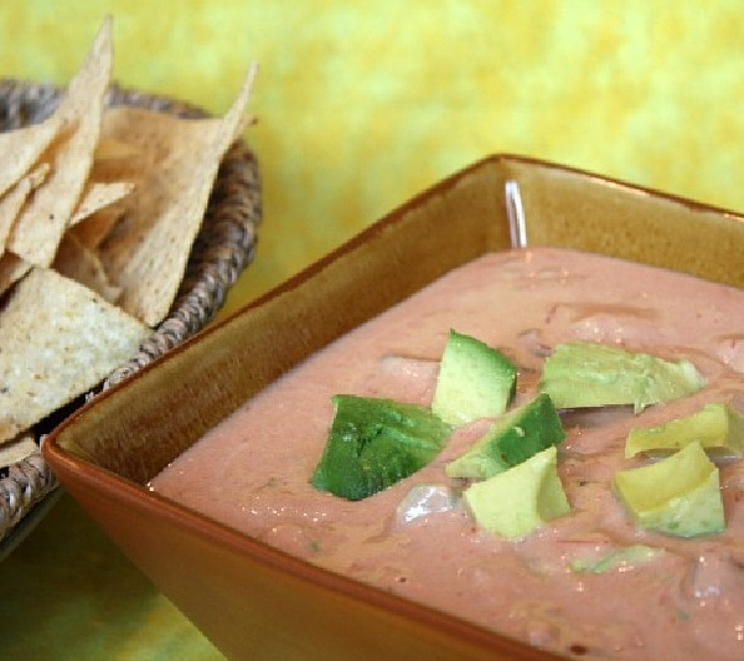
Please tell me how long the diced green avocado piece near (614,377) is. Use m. 0.029 m
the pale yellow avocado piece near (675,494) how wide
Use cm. 1.7 cm
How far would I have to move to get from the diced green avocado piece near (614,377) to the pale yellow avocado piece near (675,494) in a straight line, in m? 0.040 m
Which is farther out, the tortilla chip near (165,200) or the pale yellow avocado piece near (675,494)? The tortilla chip
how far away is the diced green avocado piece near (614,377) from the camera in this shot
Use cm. 37.6 cm
